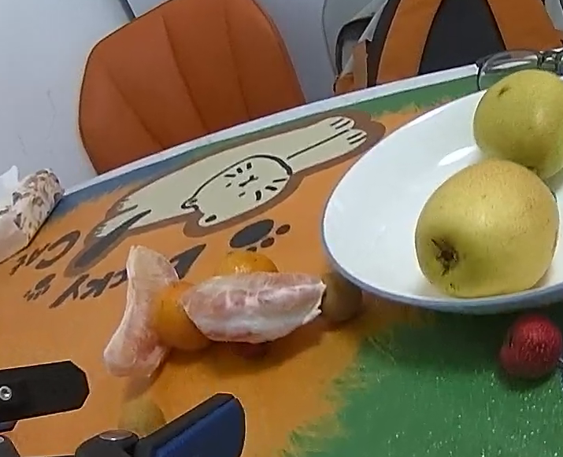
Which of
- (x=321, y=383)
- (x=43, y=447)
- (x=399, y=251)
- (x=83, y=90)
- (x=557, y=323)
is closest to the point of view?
(x=557, y=323)

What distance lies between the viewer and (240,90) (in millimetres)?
1196

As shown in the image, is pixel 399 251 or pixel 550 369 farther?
pixel 399 251

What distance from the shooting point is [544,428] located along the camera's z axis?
19.7cm

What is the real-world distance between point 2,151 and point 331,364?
97.8 cm

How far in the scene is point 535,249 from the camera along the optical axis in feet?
0.71

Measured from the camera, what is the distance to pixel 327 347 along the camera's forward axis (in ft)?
0.97

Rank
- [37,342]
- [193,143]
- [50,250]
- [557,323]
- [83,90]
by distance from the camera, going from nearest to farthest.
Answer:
[557,323]
[37,342]
[50,250]
[193,143]
[83,90]

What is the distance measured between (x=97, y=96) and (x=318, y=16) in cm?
49.8

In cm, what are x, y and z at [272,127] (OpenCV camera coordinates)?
(-1.2, -10.8, 62.6)

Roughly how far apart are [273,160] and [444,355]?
324 mm

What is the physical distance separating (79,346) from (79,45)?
991 mm

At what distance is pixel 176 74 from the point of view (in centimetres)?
123.1

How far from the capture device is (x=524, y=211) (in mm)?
216

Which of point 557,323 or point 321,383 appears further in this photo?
point 321,383

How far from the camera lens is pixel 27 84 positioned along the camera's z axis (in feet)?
3.64

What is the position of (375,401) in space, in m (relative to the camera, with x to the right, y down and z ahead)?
(0.040, 0.077, 0.252)

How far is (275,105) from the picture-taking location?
1.17 metres

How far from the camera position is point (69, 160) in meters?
1.19

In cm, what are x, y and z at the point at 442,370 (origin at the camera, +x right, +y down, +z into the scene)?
(7.0, 6.3, 24.7)

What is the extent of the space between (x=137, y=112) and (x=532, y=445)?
1.17m

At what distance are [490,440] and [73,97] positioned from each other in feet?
3.94
